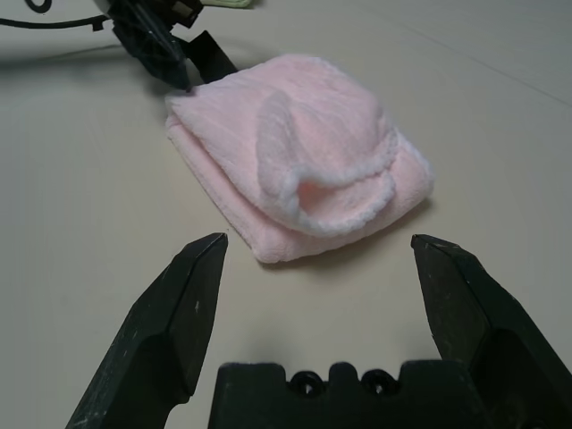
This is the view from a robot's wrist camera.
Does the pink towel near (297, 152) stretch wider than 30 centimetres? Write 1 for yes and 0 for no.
0

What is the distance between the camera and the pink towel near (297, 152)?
approx. 199 millimetres

